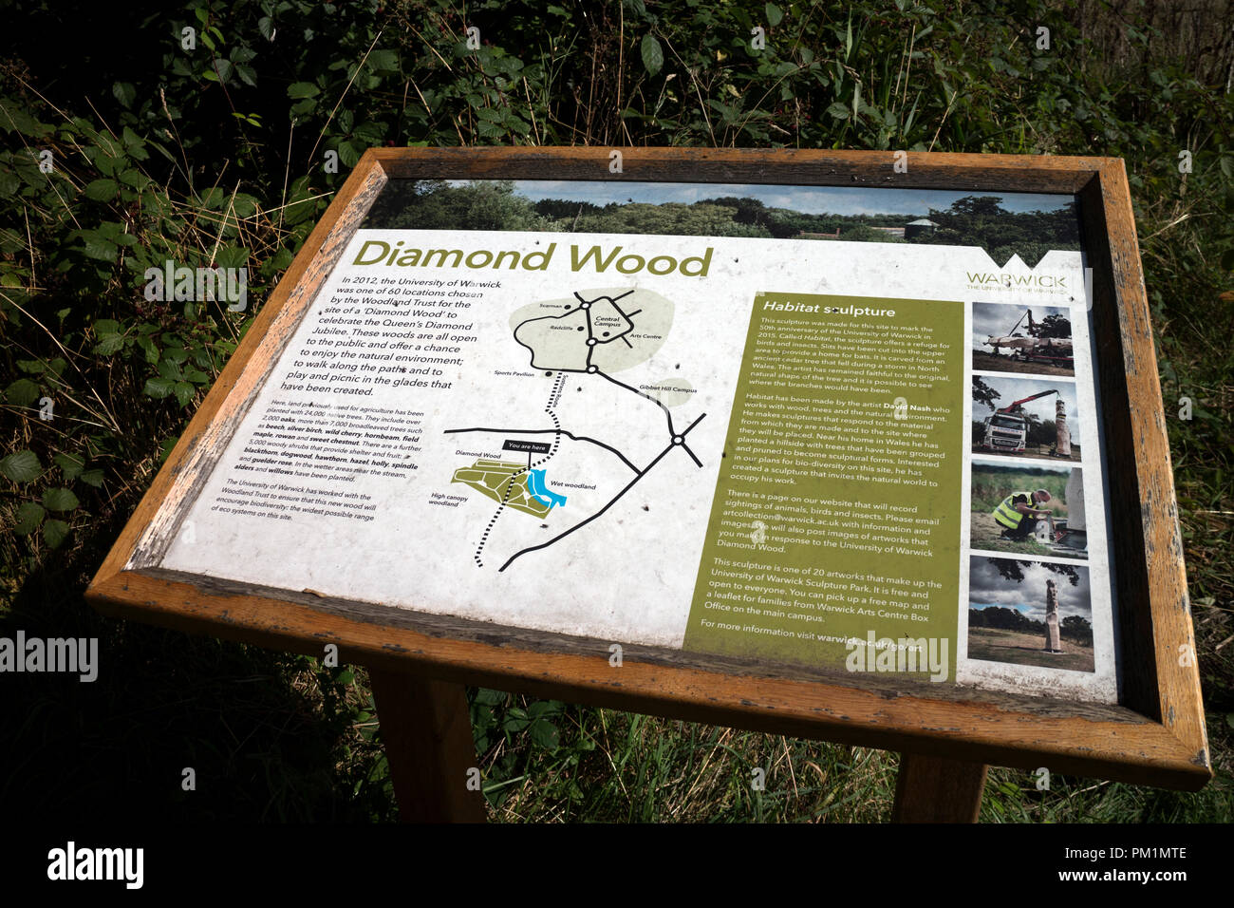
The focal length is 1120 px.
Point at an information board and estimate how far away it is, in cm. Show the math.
Position in the image: (704, 452)
Opposite edges: (204, 409), (1171, 496)
Span in pixels = sqrt((1171 - 204)^2 + (496 - 409)^2) = 971 px
Real span: about 87.3 cm
Distance = focal length * real span / span in pixels = 1120 * 87.3 / 971 = 100.7 cm
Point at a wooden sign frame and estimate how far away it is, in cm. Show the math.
Position in the image: (743, 685)
Opposite edges: (164, 468), (1175, 546)
Span in pixels = sqrt((1175 - 164)^2 + (546 - 468)^2) = 1014 px
Real span: about 83.7 cm
Distance = focal length * real span / span in pixels = 1120 * 83.7 / 1014 = 92.4 cm
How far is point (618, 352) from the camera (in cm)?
107.9
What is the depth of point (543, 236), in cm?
120.3
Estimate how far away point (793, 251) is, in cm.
111.4
